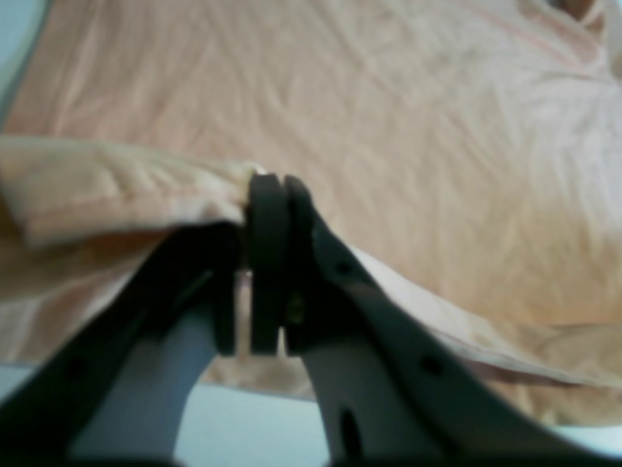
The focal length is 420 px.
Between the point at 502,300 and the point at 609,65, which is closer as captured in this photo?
the point at 502,300

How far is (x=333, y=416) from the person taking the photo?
0.297 feet

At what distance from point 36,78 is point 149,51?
0.06m

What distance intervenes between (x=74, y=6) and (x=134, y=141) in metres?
0.07

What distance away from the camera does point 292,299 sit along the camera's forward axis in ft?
0.32

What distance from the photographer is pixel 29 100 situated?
0.16 metres

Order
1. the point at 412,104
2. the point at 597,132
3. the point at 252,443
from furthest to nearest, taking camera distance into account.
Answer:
the point at 597,132, the point at 412,104, the point at 252,443

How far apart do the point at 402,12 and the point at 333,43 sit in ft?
0.25

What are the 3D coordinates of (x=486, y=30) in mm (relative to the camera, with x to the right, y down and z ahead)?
(138, -162, 350)

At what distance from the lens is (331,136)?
246 mm

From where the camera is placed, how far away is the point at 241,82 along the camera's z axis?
0.732ft

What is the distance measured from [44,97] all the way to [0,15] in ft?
0.15

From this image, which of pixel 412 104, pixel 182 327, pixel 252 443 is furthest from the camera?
pixel 412 104

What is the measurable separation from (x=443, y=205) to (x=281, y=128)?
0.12 metres

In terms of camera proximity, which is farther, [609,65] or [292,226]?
[609,65]

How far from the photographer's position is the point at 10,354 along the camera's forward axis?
130mm

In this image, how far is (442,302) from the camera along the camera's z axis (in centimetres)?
24.9

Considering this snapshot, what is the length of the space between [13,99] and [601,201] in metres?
0.42

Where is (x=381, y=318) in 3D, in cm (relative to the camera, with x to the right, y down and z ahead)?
(1.2, 1.5, 7.5)

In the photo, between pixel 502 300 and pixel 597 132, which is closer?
pixel 502 300

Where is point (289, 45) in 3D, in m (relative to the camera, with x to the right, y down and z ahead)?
(-0.013, -0.112, 0.247)

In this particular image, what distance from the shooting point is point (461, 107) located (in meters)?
0.31

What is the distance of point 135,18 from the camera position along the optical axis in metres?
0.20
